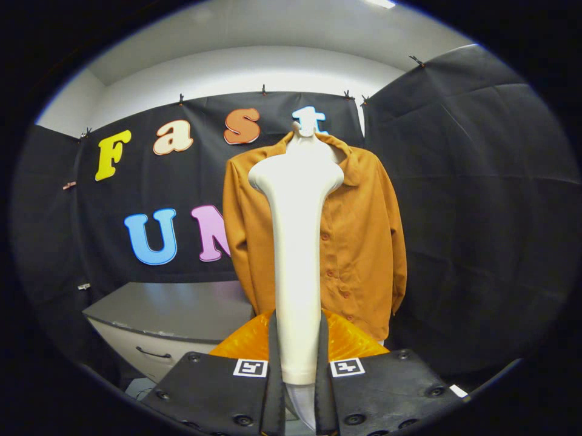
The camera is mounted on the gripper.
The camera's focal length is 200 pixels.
What's the depth to the orange-brown buttoned shirt? Report lengths in centimetres. Format: JSON Answer: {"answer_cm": 46.0}
Do you have the white garment steamer in sight? Format: JSON Answer: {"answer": true}
Tell me the distance from the viewpoint to point (x=171, y=190). Report lengths in centimetres. Format: JSON Answer: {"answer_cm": 85.9}
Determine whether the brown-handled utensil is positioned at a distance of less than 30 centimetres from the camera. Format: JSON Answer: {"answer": null}
Can you tell if the grey cabinet is more than 16 centimetres away from the camera? Format: JSON Answer: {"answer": true}
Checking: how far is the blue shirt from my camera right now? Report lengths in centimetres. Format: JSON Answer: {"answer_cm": null}
